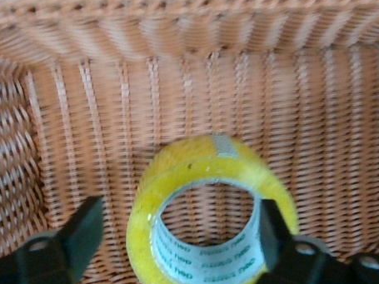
<question>Should the arm shift up or down, in the image from its camera, to be aimed at the tape at [183, 174]?</question>
<answer>up</answer>
<question>What's the depth of the tape at [183, 174] in this frame? No need to be exact.</question>
<answer>20 centimeters</answer>
